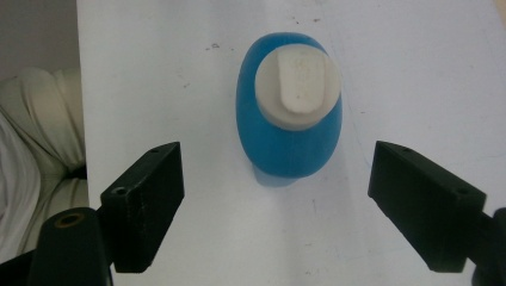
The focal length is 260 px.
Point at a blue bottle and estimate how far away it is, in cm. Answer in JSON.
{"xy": [289, 125], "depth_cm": 9.9}
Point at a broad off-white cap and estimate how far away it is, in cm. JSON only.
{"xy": [297, 80], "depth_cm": 9.0}
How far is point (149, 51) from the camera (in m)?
0.305
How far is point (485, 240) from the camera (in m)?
0.064
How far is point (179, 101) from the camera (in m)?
0.292
